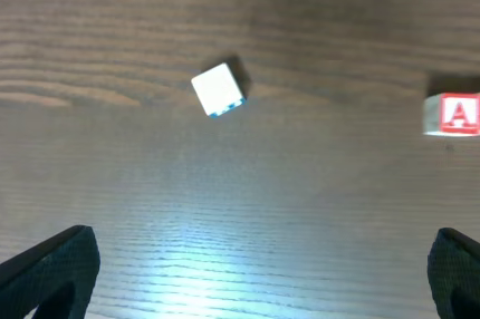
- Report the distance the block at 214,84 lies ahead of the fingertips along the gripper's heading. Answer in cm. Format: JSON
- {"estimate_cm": 18.7}
